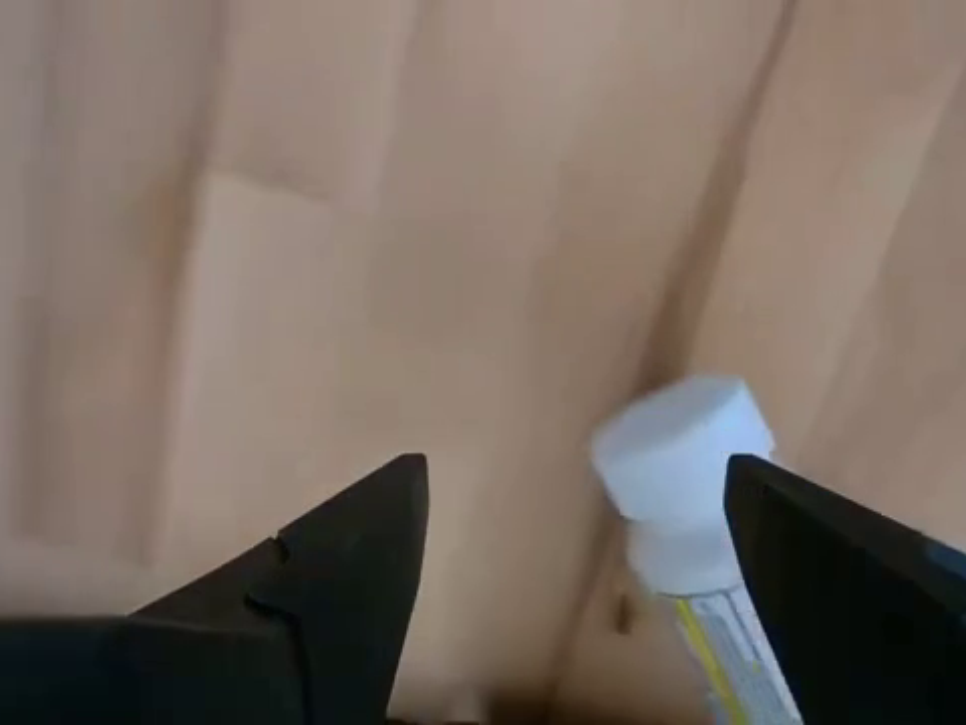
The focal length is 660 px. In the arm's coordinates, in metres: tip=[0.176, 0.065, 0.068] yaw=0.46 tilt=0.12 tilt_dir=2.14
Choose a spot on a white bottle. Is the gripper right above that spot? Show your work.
White bottle: at (663, 450)
Spot straight below the gripper: (562, 361)
Offset right in the image ≈ 0.023 m
Offset up in the image ≈ -0.014 m
Image right, in the arm's axes = (cos(yaw), sin(yaw)) = (cos(0.46), sin(0.46)) = (0.896, 0.444)
Image up, in the arm's axes = (-sin(yaw), cos(yaw)) = (-0.444, 0.896)
Move = offset right × image right + offset up × image up = 0.023 × (0.896, 0.444) + (-0.014) × (-0.444, 0.896) = (0.027, -0.002) m
New position = tip + move = (0.176, 0.065) + (0.027, -0.002) = (0.203, 0.063) m
Length of the move = √(0.027² + (-0.002)²) = 0.027 m
Lined up (within 0.02 m)? 0.027 ≥ 0.02, so no
